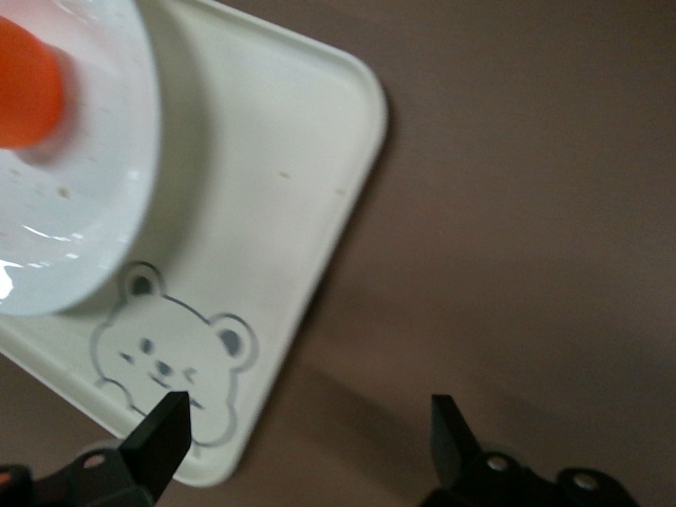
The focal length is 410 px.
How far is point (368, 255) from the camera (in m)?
0.219
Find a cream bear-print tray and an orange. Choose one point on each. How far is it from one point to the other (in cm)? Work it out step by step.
Cream bear-print tray: at (276, 116), depth ≈ 22.9 cm
Orange: at (32, 87), depth ≈ 23.7 cm
Difference across the image ≈ 14.6 cm
Depth difference = 23.7 - 22.9 = 0.8 cm
Distance = √(difference across the image² + depth difference²) = √(14.6² + 0.8²) = 14.6 cm
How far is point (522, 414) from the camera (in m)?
0.203
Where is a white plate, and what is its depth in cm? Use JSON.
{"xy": [76, 190], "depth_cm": 26.6}
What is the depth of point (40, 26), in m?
0.254
